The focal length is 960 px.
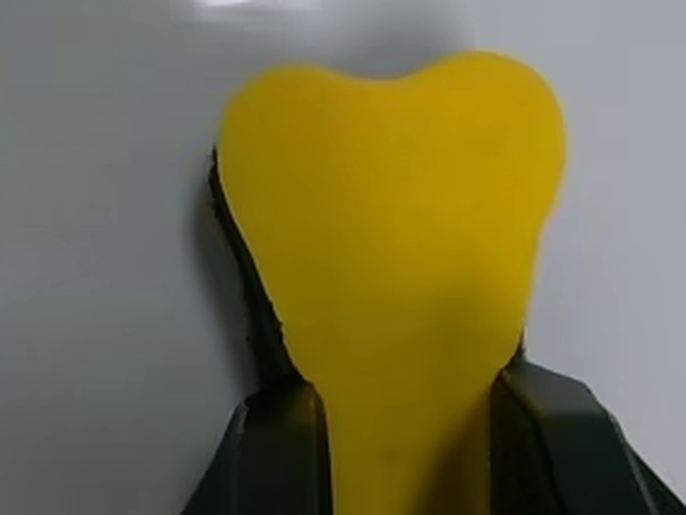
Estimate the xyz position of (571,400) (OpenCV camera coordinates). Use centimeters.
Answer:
(2.0, 1.3, 8.5)

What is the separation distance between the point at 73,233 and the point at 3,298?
11 millimetres

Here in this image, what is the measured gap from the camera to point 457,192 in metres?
0.095

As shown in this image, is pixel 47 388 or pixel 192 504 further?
pixel 47 388

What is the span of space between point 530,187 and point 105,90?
0.049 meters

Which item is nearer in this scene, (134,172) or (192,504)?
(192,504)

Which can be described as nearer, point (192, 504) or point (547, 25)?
point (192, 504)

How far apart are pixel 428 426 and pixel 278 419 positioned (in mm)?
20

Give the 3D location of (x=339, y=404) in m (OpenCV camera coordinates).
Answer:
(0.000, 0.015, 0.094)

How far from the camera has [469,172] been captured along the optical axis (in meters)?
0.095

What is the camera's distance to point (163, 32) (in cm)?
10.9

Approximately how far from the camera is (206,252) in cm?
11.2

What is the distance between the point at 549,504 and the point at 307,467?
1.9cm

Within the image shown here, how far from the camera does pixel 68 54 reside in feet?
0.353

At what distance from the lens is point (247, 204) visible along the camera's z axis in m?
0.093

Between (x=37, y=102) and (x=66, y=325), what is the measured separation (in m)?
0.026

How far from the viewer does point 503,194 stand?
96mm

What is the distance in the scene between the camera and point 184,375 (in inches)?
4.45

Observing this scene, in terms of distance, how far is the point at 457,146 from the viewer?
0.095 metres

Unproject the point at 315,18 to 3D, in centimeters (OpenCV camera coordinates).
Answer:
(-0.3, -2.8, 11.2)
